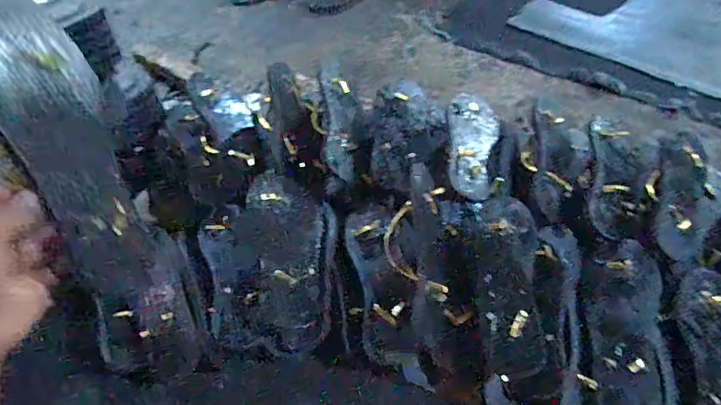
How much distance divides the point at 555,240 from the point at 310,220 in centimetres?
35.2

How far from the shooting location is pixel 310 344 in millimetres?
634

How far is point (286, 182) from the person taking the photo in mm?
770

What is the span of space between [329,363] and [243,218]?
25.2 centimetres

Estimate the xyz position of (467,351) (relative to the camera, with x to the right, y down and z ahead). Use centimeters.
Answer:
(13.5, 18.9, 58.2)

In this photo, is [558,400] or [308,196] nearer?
[558,400]

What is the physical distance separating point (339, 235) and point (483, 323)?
0.237 metres

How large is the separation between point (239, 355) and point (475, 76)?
0.779 meters

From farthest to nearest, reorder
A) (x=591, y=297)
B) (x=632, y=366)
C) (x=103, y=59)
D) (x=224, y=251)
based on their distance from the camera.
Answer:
(x=103, y=59), (x=224, y=251), (x=591, y=297), (x=632, y=366)

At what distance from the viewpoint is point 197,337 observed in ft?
2.108

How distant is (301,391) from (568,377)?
13.29 inches

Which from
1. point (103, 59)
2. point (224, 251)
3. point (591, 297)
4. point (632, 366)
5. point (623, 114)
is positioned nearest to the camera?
point (632, 366)

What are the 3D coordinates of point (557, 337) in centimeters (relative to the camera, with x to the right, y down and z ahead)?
(24.3, 16.7, 55.3)

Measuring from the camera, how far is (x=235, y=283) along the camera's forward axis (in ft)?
2.172

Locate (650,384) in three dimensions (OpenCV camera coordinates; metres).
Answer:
(0.341, 0.214, 0.511)

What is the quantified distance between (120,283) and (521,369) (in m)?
0.522

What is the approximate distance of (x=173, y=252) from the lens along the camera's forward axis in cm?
70.0

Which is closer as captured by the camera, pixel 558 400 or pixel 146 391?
pixel 558 400

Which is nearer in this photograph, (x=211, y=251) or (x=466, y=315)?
(x=466, y=315)

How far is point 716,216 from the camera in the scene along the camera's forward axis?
60.5 cm

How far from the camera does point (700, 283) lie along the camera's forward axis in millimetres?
556

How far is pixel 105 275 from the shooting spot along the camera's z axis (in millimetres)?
662

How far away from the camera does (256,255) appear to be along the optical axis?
690 mm
